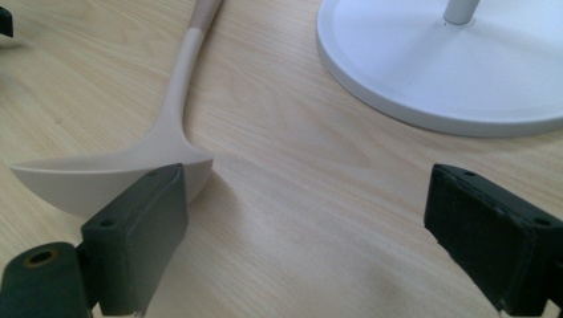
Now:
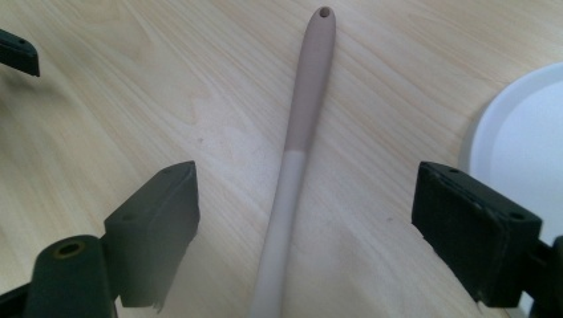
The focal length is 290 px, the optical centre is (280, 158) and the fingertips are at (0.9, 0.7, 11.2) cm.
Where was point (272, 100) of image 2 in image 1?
[183, 20]
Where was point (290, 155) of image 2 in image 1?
[191, 31]
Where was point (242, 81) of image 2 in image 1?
[162, 16]
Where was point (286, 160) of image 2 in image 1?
[188, 34]
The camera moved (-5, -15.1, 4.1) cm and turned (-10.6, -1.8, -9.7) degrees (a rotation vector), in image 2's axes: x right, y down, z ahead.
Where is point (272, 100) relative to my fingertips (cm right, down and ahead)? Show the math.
Same point in image 1: (183, 20)
Lens distortion: small
With the camera's turn undone = (183, 20) rotated by (10.6, 1.8, 9.7) degrees = (214, -67)
Shift in y = -67 − 100 = -167 px
Pixels from centre = -67 − 158 = -225 px
Depth = (focal length × move down − pixels from centre × move ahead) / shift = (290 × (-15.1) − (-225) × 4.1) / (-167) = (-4379 − (-922.5)) / (-167) = -3456.5 / (-167) = 20.7 cm
Right of the camera = (x − centre x) × depth / focal length = (272 − 280) × 20.7 / 290 = -0.6 cm
Down from the camera = (y − centre y) × depth / focal length = (100 − 158) × 20.7 / 290 = -4.1 cm
From the fingertips = (right, down, depth) − fingertips = (-0.6, -4.1, 20.7) − (0.9, 0.7, 11.2) = (-1.5, -4.8, 9.5) cm
Would the fingertips close on that exact spot? no
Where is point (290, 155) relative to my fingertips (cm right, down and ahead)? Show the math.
Same point in image 1: (191, 31)
Lens distortion: small
With the camera's turn undone = (191, 31) rotated by (10.6, 1.8, 9.7) degrees = (221, -52)
Shift in y = -52 − 155 = -207 px
Pixels from centre = -52 − 158 = -210 px
Depth = (focal length × move down − pixels from centre × move ahead) / shift = (290 × (-15.1) − (-210) × 4.1) / (-207) = (-4379 − (-861)) / (-207) = -3518 / (-207) = 17.0 cm
Right of the camera = (x − centre x) × depth / focal length = (290 − 280) × 17.0 / 290 = 0.6 cm
Down from the camera = (y − centre y) × depth / focal length = (155 − 158) × 17.0 / 290 = -0.2 cm
From the fingertips = (right, down, depth) − fingertips = (0.6, -0.2, 17.0) − (0.9, 0.7, 11.2) = (-0.3, -0.9, 5.8) cm
Would the fingertips close on that exact spot? no
